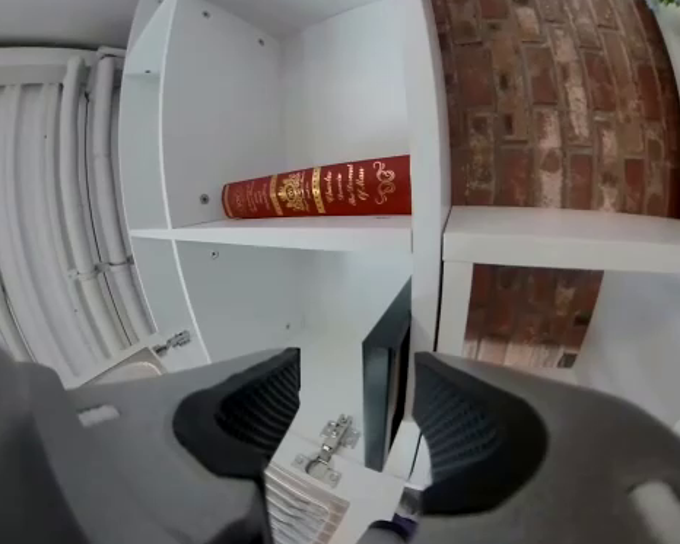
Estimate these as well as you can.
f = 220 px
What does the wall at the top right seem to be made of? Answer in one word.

Brick

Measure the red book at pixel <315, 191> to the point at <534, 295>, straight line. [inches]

Approximately 17.3 inches.

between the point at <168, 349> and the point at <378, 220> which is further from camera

The point at <168, 349>, I'd say.

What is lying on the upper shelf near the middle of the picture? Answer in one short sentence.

It is a red book with gold lettering on its spine.

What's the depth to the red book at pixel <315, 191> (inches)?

About 8.4 inches from the camera.

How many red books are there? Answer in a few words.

One red book.

